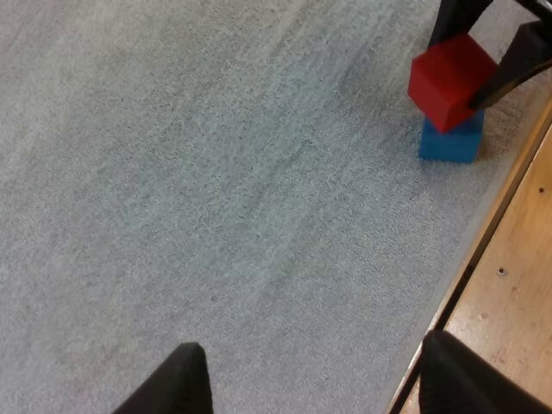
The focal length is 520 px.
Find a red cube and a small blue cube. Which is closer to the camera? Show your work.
Red cube: pixel (447, 73), depth ≈ 32.3 cm
Small blue cube: pixel (457, 146), depth ≈ 38.0 cm
Depths: 32.3 < 38.0
Closer to the camera: red cube
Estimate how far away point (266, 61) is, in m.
0.460
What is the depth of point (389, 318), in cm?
36.6
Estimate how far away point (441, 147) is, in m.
0.384
